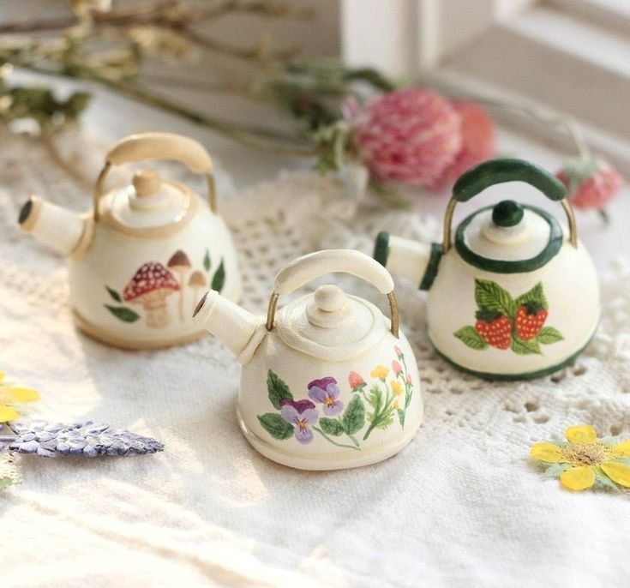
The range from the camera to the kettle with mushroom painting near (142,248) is 29.3cm.
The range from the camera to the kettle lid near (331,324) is 26.8cm.
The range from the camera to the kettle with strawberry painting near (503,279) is 28.1cm.
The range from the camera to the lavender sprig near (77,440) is 27.3cm.
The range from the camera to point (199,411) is 28.7cm.
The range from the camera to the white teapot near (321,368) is 26.5cm.
